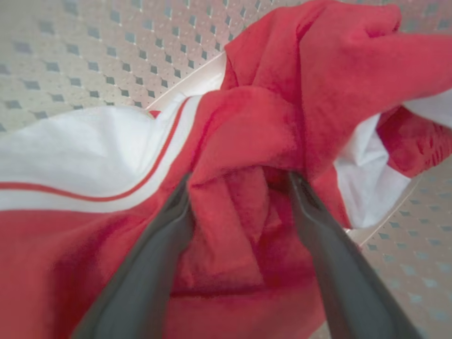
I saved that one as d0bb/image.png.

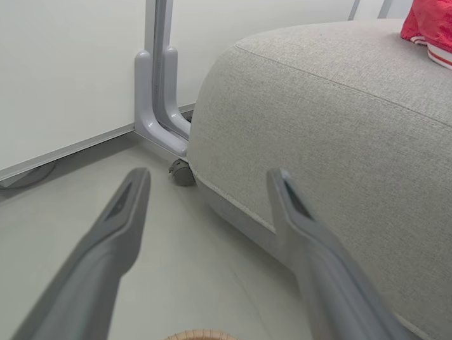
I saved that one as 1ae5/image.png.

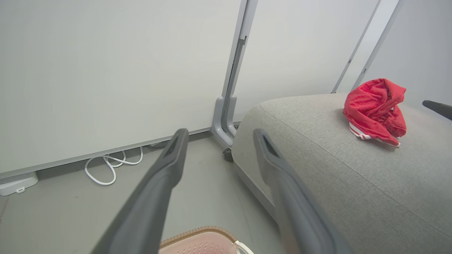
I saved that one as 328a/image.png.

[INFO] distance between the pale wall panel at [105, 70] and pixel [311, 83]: 1122mm
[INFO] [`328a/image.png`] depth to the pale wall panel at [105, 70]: 472mm
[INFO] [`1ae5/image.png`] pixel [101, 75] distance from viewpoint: 577mm
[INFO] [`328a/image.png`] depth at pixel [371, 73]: 1139mm
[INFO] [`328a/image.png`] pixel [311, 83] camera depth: 1130mm
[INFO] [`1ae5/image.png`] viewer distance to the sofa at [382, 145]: 314mm
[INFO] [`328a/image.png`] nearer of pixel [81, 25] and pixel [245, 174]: pixel [81, 25]
